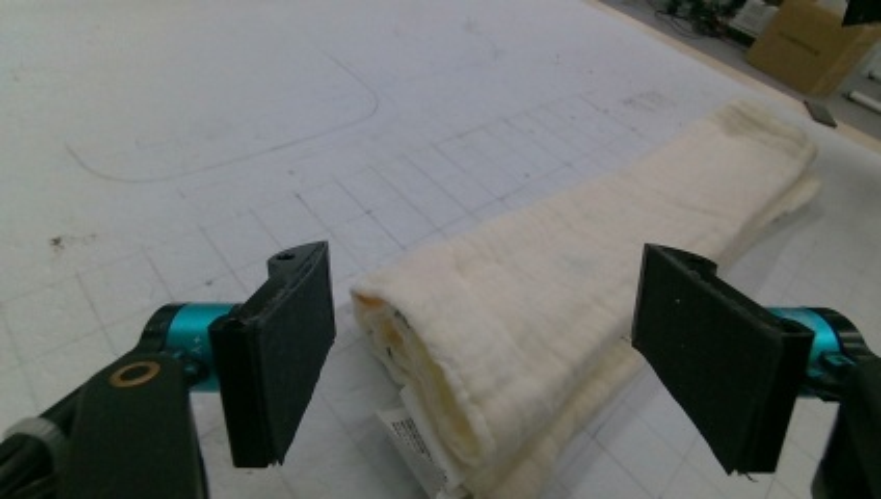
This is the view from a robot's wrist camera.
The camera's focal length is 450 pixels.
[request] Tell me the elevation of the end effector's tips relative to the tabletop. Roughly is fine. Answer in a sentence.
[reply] The tips are 5 centimetres up.
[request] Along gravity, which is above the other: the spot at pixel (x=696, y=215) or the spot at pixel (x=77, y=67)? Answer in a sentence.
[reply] The spot at pixel (x=696, y=215) is higher.
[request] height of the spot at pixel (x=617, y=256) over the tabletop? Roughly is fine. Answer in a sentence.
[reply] It's 2 centimetres up.
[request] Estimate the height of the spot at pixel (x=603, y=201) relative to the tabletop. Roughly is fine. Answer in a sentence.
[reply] It's 2 centimetres up.
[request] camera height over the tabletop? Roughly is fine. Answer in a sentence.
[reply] It's 13 centimetres up.
